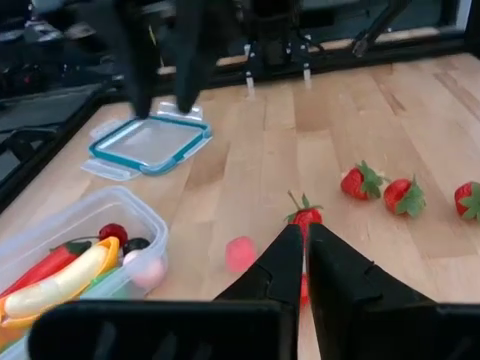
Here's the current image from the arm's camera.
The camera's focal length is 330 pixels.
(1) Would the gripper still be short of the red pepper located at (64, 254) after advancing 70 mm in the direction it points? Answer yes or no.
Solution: yes
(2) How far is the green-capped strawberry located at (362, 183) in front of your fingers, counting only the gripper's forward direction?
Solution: 0.199 m
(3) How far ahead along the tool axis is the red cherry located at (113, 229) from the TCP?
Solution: 0.182 m
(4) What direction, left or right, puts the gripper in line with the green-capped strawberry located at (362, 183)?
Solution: right
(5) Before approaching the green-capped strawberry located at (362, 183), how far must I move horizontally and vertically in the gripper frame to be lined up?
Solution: right: 0.074 m; down: 0.052 m
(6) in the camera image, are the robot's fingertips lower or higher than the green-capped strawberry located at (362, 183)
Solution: lower
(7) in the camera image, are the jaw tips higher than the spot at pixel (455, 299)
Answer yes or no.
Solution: yes
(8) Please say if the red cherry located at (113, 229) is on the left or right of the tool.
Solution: left
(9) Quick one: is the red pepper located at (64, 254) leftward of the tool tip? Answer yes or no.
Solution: yes
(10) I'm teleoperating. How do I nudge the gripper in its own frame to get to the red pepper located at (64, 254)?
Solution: left: 0.201 m; down: 0.104 m; forward: 0.154 m
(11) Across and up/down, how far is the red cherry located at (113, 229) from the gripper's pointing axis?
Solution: left: 0.168 m; down: 0.094 m
